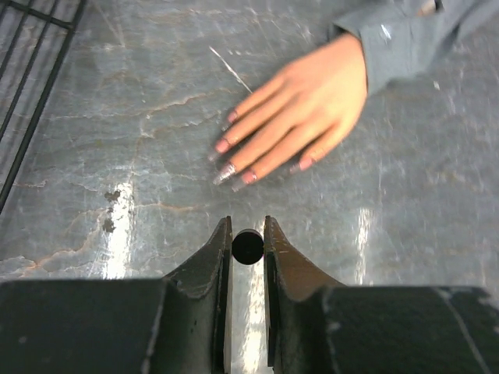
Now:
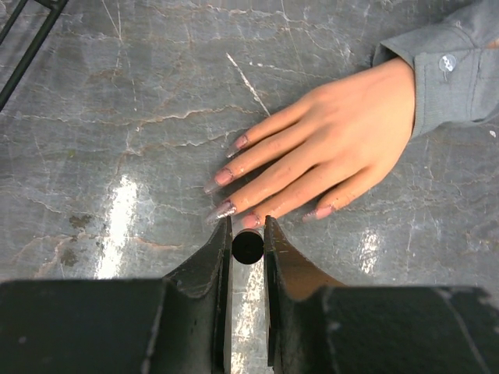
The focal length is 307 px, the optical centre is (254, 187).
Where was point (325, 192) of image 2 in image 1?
[304, 148]
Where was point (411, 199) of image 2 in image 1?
[376, 147]
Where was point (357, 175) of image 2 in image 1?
[328, 131]
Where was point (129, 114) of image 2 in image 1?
[140, 106]
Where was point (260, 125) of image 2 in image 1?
[245, 101]
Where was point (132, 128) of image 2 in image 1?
[143, 117]
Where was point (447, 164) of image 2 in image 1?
[402, 115]
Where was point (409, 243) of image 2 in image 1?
[380, 183]
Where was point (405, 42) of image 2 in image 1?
[351, 19]
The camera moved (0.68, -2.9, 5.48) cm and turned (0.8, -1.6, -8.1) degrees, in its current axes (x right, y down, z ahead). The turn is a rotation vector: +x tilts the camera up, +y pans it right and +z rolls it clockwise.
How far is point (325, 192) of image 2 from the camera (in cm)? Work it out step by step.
Match in image 1: (304, 148)
Lens distortion: small
Corrected for the turn = (304, 148) rotated by (-0.8, 1.6, 8.1) degrees = (317, 160)
Disparity in y = 160 - 192 = -32 px
Pixels from centre = 160 - 187 = -27 px
Depth = (focal length · move down - pixels from centre · move ahead) / disparity = (307 · (-2.9) - (-27) · 5.48) / (-32) = (-890.3 - (-147.96)) / (-32) = -742.34 / (-32) = 23.2 cm
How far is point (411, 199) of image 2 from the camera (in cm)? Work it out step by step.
Match in image 1: (376, 147)
Lens distortion: small
Corrected for the turn = (376, 147) rotated by (-0.8, 1.6, 8.1) degrees = (390, 169)
Disparity in y = 169 - 199 = -30 px
Pixels from centre = 169 - 187 = -18 px
Depth = (focal length · move down - pixels from centre · move ahead) / disparity = (307 · (-2.9) - (-18) · 5.48) / (-30) = (-890.3 - (-98.64)) / (-30) = -791.66 / (-30) = 26.4 cm
